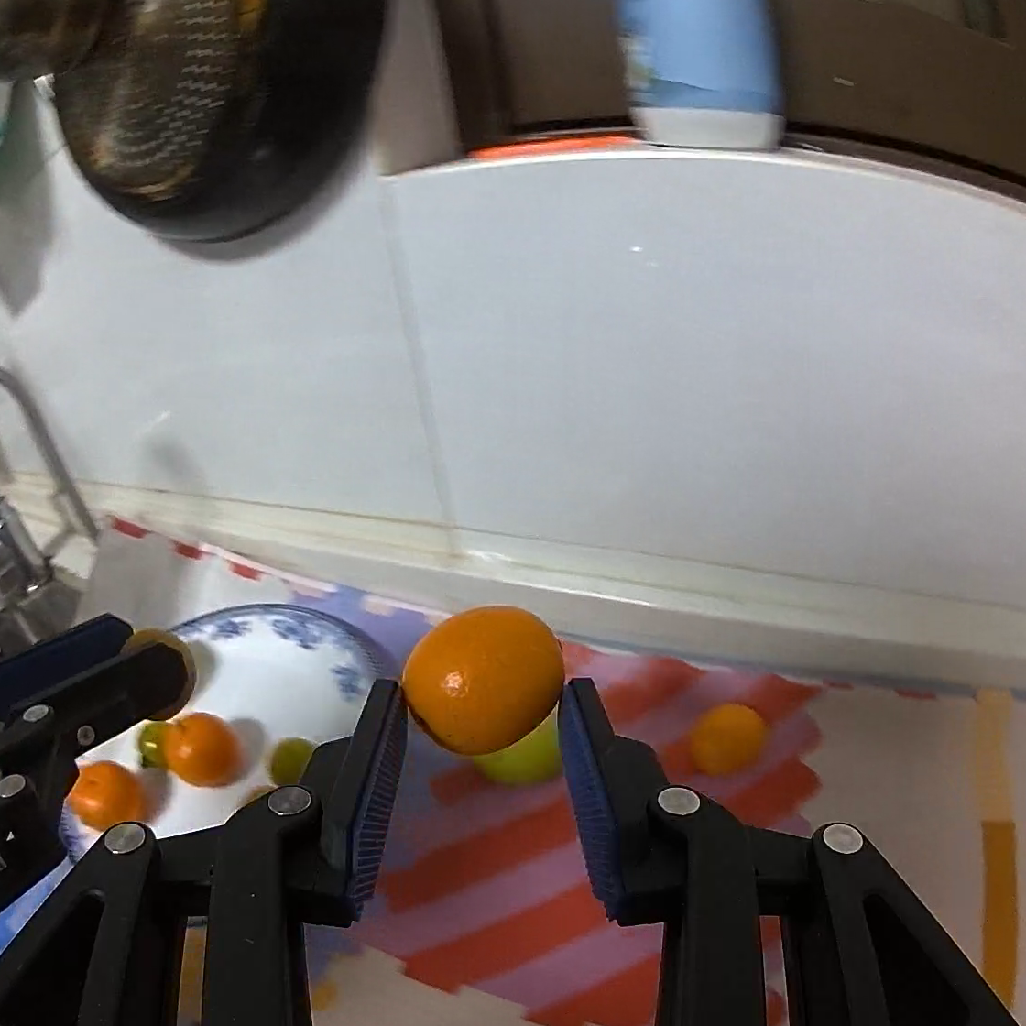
Input: The arm sets a ruler down so it separates the green fruit at <531, 761> from the faucet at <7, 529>. Which side of the ruler is the faucet on in the image, left or right?
Output: left
Input: If a robot mixed up left and right and fetched what it thought was the left one of the green fruit at <531, 761> and the faucet in this image, which would it bring, the faucet or the green fruit at <531, 761>?
Output: the green fruit
Input: Would a student be correct in claiming the camera is closer to the faucet than to the green fruit at <531, 761>?
Output: no
Input: If the photo were rotated a quarter turn counterclockwise, would the plate at <282, 671> end up nearer the top or bottom?
Output: bottom
